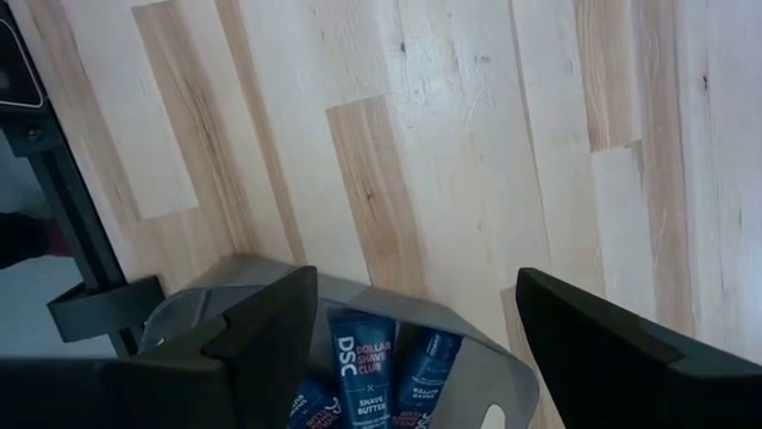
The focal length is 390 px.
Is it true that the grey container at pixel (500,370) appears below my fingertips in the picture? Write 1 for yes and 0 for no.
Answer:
1
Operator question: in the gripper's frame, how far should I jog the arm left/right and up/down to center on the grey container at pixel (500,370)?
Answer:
58 millimetres right / 106 millimetres down
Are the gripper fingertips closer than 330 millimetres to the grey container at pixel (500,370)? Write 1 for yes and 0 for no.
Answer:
1
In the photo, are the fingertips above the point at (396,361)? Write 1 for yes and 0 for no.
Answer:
1
